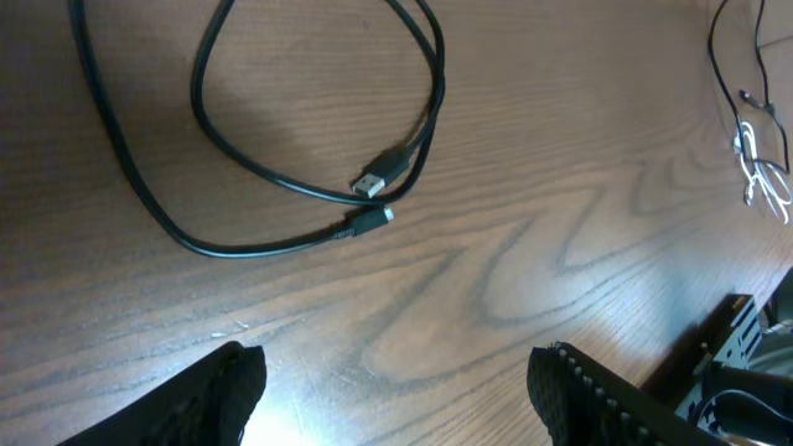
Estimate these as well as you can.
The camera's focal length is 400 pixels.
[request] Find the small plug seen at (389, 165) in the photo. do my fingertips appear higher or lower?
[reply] The fingertips are lower in the photo.
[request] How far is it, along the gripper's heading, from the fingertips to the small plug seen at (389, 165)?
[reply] The small plug seen at (389, 165) lies ahead of the gripper tips, along the gripper axis, by 142 mm.
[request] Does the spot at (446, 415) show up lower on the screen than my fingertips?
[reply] Yes.
